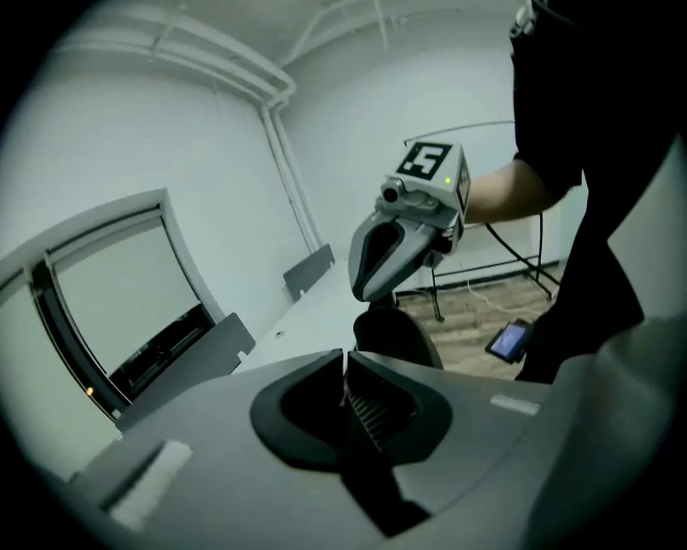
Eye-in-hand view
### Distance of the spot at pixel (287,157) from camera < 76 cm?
No

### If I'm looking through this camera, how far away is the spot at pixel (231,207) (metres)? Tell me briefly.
The camera sees the spot at pixel (231,207) at a depth of 0.915 m.

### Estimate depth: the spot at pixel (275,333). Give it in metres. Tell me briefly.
From where the picture was taken, the spot at pixel (275,333) is about 0.925 m away.

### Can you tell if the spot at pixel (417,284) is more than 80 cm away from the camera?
Yes

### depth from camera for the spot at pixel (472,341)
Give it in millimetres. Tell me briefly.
From where the picture was taken, the spot at pixel (472,341) is about 1103 mm away.

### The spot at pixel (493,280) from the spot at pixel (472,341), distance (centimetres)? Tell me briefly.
Straight-line distance, the spot at pixel (493,280) to the spot at pixel (472,341): 97.6 cm.

